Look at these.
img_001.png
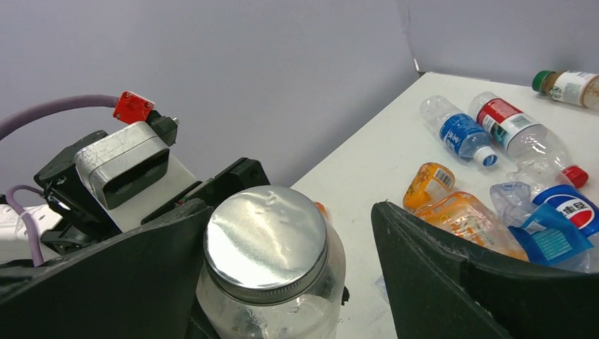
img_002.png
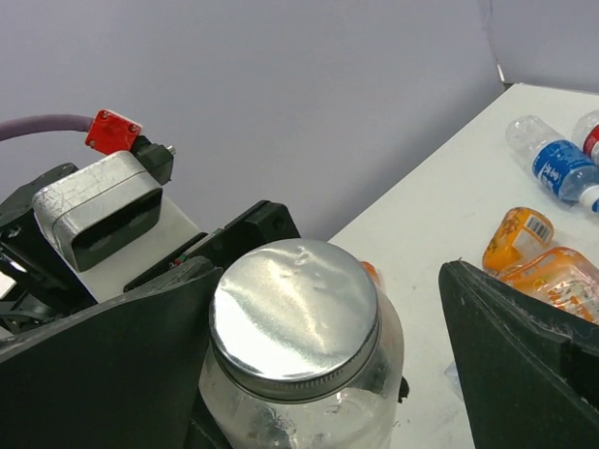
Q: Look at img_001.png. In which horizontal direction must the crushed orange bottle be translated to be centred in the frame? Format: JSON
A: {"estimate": "left"}
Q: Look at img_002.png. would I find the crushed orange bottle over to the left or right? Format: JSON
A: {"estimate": "right"}
